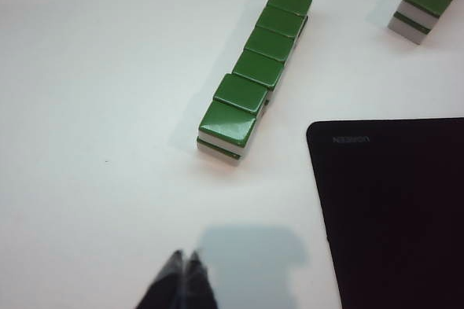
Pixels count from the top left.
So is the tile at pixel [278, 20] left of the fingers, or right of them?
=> I'm going with right.
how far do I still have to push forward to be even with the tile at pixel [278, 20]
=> Estimated 12.3 inches.
